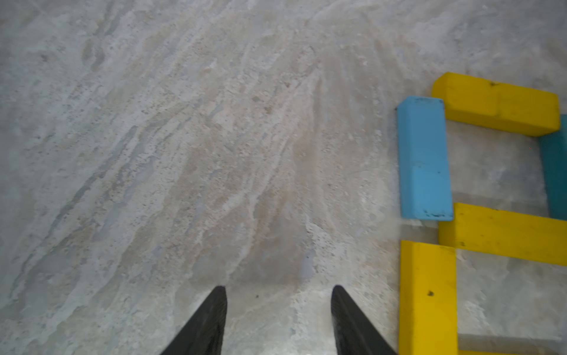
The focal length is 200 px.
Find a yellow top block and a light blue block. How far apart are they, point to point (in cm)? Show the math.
Yellow top block: pixel (483, 102), depth ≈ 15.3 cm
Light blue block: pixel (426, 195), depth ≈ 14.0 cm
Offset in the image plane ≈ 8.5 cm
Depth offset = 15.3 − 14.0 = 1.3 cm
Straight-line distance = √(offset in the image plane² + depth offset²) = √(8.5² + 1.3²) = 8.6 cm
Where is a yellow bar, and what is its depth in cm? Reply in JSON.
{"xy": [428, 287], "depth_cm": 13.1}
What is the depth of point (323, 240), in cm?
14.6
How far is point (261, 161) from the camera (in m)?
0.154
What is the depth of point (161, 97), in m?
0.158
